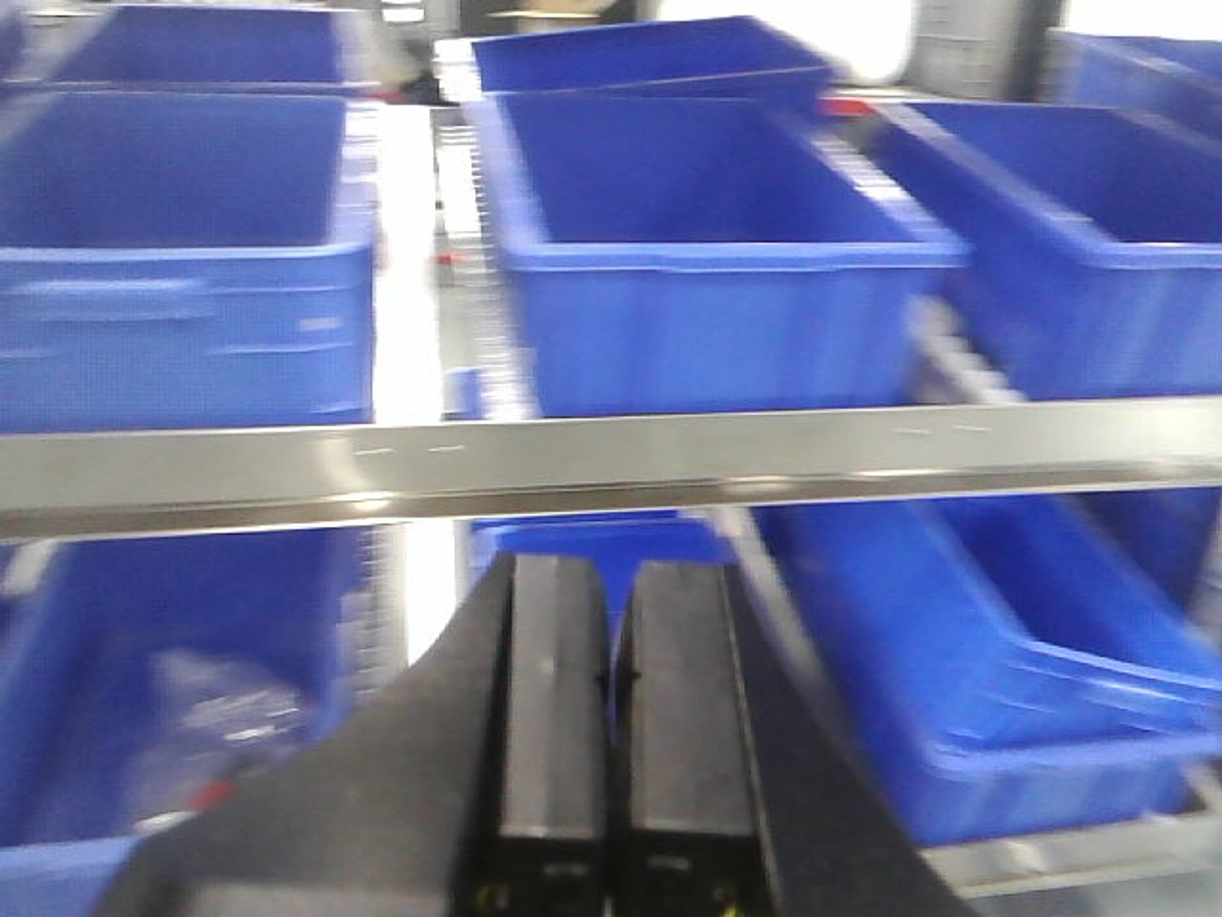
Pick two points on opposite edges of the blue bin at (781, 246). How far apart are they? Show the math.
Real size ≈ 36.3 cm
Endpoints: (501, 256), (956, 241)
Size in pixels = √((956 − 501)² + (256 − 241)²) = 455 px
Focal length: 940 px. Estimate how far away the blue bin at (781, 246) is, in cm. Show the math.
Depth = focal length × real size ÷ size in pixels = 940 × 36.3 ÷ 455 = 75.0 cm
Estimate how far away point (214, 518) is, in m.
0.719
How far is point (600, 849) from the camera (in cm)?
7.7
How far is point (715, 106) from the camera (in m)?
1.066
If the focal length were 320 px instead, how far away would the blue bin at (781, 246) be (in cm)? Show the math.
Depth = focal length × real size ÷ size in pixels = 320 × 36.3 ÷ 455 = 25.5 cm
